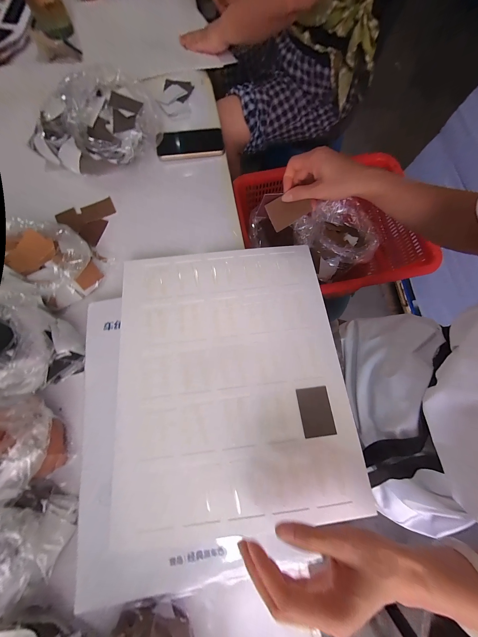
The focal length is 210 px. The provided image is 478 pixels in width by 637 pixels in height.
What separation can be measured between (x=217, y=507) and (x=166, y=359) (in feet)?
0.713

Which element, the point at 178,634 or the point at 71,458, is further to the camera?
the point at 71,458

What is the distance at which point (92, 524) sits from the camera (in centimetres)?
28.1

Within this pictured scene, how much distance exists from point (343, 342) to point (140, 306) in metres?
0.381

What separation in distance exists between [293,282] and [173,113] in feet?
1.797

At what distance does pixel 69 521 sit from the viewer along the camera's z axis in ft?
0.990

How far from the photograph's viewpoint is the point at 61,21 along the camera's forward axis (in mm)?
627

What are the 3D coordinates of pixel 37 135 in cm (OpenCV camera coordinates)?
(-45.1, -40.9, 47.5)

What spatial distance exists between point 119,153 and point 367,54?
24.69 inches

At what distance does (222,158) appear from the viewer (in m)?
0.501

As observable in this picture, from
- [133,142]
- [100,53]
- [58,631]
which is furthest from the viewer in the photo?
[100,53]

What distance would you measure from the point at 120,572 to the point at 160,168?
2.273 ft

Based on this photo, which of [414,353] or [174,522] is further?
[414,353]

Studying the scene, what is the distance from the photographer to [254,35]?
1.774 feet

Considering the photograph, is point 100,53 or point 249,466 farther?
point 100,53

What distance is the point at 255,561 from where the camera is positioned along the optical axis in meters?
0.197

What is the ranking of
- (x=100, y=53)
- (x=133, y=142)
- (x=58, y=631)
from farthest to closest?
(x=100, y=53)
(x=133, y=142)
(x=58, y=631)

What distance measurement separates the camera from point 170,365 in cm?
34.6

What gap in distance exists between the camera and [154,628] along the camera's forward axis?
25.8 cm

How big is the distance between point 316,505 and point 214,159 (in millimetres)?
681

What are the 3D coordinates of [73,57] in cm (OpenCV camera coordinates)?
(-46.1, -72.6, 59.2)

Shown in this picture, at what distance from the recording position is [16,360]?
28.0 centimetres

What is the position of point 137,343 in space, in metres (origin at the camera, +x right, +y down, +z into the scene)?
(-0.170, 0.042, 0.357)
